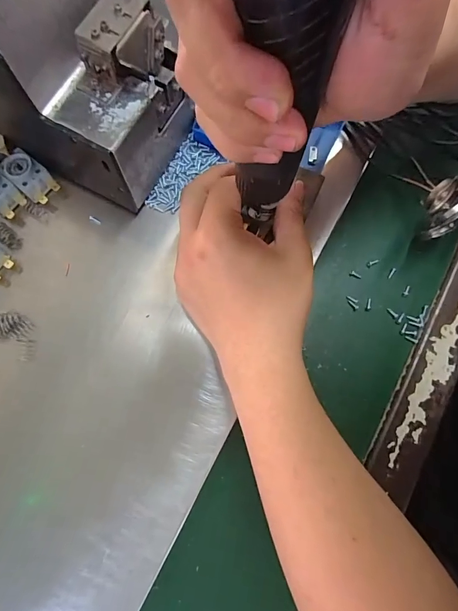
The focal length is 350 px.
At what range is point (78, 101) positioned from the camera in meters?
0.218

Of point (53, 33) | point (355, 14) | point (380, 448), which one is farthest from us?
point (380, 448)

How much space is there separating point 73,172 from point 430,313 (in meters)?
0.319

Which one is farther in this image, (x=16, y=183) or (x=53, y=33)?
(x=16, y=183)

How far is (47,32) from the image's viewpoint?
0.646ft

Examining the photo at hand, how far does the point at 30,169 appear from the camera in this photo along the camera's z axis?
27.4 cm

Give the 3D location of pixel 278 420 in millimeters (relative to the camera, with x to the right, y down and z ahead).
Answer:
(28, 66, 197)

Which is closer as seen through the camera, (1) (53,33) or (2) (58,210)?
(1) (53,33)

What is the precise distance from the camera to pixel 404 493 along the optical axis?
26.2 centimetres

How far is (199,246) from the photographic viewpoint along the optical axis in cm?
20.6

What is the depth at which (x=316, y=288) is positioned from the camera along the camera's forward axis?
0.981ft

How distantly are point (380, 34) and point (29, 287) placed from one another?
0.293 meters

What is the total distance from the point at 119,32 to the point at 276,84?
0.152m

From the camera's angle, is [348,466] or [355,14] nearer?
[355,14]

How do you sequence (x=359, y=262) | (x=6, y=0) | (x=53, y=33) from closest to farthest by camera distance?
(x=6, y=0) → (x=53, y=33) → (x=359, y=262)

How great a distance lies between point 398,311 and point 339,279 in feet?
0.177

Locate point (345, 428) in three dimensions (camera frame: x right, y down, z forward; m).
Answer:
(0.089, 0.095, 0.272)

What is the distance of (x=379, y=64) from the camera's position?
0.381 ft

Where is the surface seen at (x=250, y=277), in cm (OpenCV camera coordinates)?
(1.2, -1.5, 20.5)

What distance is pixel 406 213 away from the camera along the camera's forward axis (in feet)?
1.001

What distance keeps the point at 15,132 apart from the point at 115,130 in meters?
0.124

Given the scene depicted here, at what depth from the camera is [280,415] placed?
197 millimetres

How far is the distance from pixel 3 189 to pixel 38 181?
2.8 cm
